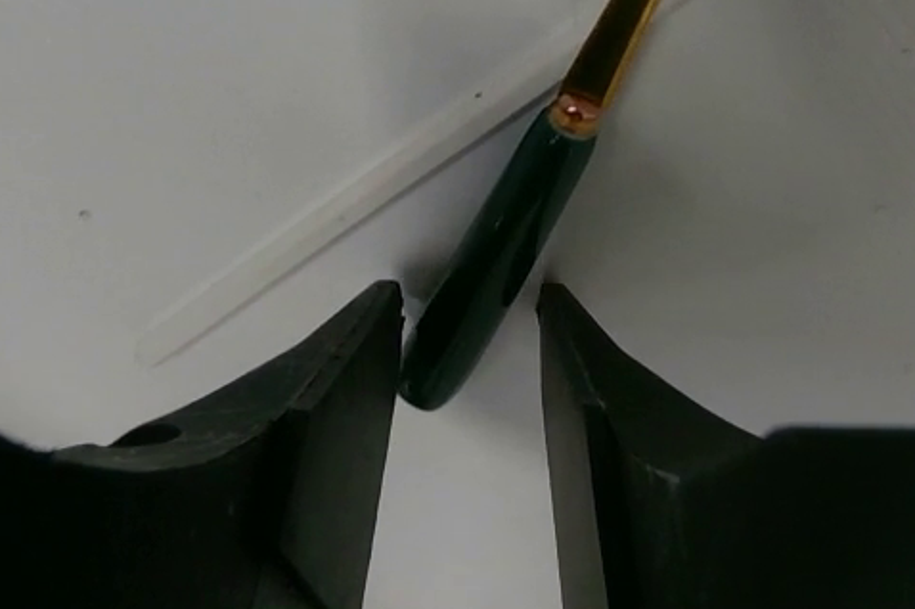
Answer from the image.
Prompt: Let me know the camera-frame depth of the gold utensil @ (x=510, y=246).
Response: ~0.131 metres

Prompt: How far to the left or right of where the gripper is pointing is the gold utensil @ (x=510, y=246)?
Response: Right 0.008 metres

